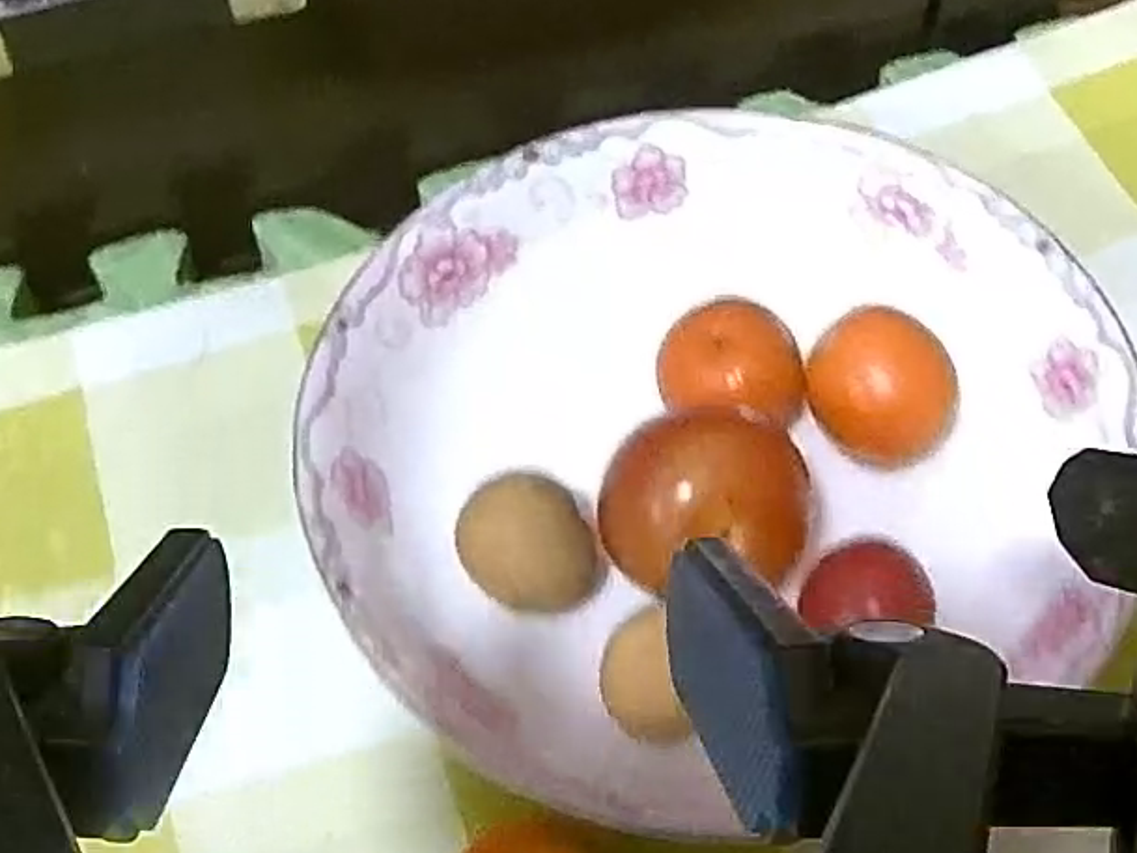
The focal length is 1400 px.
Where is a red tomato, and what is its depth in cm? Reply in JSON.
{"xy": [704, 471], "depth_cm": 26.2}
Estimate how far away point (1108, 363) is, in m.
0.283
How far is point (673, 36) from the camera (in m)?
0.378
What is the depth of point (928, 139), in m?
0.375
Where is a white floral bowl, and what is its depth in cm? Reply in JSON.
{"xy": [497, 336], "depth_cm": 33.0}
